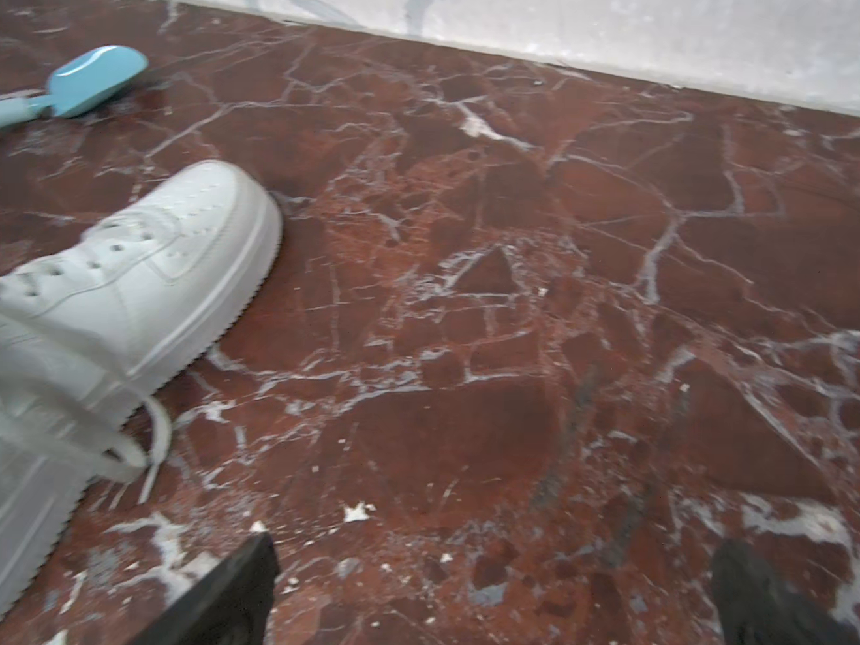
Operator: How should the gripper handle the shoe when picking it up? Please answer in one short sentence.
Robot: Grasp the shoe firmly by its upper or side, taking care not to snag the loose laces.
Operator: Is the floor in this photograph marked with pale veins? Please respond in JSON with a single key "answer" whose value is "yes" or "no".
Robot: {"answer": "yes"}
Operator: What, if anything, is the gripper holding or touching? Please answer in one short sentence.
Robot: The gripper does not appear to be holding anything.
Operator: How close are the fingertips to the shoe located at [47, 331], distance-wise (mm)? Answer in a sentence.
Robot: That's about 238 millimetres.
